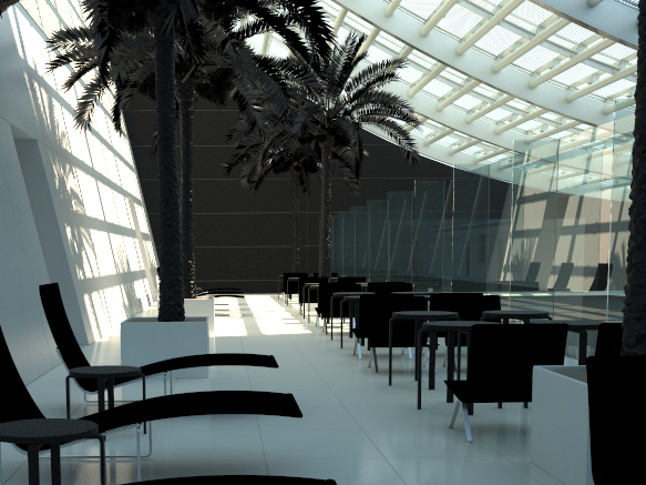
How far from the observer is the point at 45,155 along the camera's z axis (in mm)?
15552

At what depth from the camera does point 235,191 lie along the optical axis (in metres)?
36.1

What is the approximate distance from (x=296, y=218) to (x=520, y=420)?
82.9 feet

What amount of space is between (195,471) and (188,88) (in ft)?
39.2

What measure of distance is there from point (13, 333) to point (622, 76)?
15.0 m

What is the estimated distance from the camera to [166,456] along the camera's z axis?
6529mm

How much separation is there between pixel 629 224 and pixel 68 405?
13.9 feet

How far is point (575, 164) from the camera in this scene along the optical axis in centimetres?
1077

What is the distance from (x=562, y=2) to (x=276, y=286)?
19980 millimetres

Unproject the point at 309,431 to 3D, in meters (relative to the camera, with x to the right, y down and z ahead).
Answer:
(-0.10, 1.49, 7.56)

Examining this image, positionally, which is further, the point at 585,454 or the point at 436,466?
the point at 436,466

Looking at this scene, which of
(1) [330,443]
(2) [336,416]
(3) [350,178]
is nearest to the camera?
(1) [330,443]

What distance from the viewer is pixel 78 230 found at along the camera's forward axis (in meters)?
17.0

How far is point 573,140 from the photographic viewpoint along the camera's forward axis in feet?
35.7

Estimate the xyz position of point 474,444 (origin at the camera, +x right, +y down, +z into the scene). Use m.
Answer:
(1.11, 1.48, 7.05)

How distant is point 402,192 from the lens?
19.8 metres

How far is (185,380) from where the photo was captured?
35.2ft

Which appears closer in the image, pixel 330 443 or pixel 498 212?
pixel 330 443

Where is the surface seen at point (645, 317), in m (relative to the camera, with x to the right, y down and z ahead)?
(1.94, 0.47, 6.00)

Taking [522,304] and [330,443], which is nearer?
[330,443]

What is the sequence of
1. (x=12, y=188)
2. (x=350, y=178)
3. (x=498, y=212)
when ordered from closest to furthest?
1. (x=12, y=188)
2. (x=498, y=212)
3. (x=350, y=178)

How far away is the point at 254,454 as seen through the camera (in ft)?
21.8

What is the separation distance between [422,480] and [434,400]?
11.1ft
